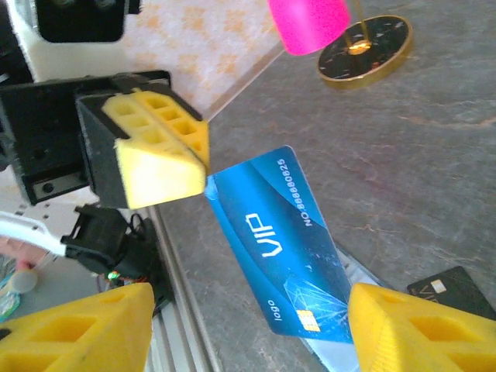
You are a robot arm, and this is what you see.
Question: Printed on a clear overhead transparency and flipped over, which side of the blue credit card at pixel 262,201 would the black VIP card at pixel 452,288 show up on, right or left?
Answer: left

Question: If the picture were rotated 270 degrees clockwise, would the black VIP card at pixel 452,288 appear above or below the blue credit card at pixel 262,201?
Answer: above

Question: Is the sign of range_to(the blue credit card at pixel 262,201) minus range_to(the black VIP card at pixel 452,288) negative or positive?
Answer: negative

